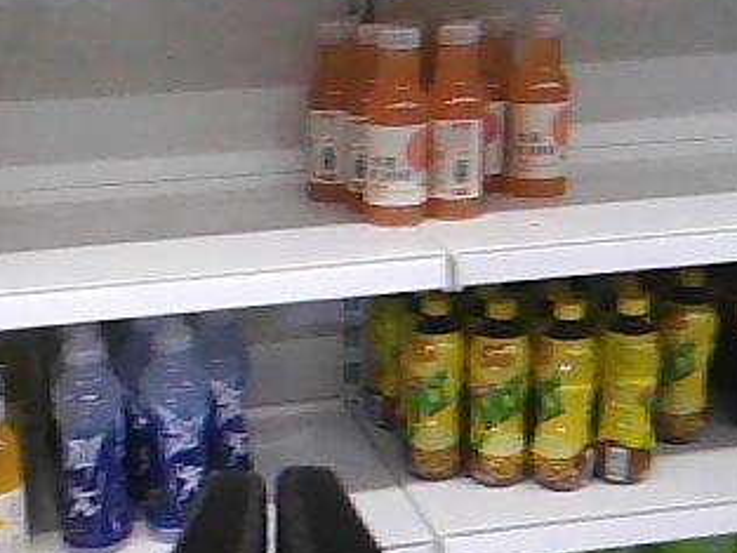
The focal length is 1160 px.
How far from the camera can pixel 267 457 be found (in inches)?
52.83

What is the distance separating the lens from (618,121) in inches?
57.26

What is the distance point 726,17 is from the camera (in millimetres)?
1450

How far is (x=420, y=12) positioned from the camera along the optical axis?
1325mm

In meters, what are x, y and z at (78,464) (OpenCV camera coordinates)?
(-0.282, 0.184, 1.117)

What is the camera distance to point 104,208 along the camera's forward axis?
126.3 centimetres

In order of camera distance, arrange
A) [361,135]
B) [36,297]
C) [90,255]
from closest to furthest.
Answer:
[36,297], [90,255], [361,135]

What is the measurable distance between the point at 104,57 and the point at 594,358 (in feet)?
2.025

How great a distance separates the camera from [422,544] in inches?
46.49

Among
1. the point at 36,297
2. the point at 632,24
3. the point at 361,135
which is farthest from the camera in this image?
the point at 632,24

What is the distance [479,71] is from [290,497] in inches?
44.09

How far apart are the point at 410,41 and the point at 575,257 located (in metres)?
0.267

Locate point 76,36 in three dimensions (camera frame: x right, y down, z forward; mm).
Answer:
(-317, -262, 1244)

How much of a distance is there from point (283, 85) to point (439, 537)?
0.530m

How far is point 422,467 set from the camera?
129.4 cm

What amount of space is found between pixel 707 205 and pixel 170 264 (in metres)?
0.568

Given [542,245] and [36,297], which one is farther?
[542,245]

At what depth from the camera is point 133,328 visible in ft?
3.841

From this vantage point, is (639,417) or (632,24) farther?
(632,24)

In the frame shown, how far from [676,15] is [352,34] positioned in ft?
1.400

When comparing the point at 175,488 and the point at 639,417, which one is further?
the point at 639,417

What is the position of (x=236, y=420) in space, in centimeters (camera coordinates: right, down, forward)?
(-14.0, 15.3, 122.6)

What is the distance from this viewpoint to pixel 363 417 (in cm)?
143.7
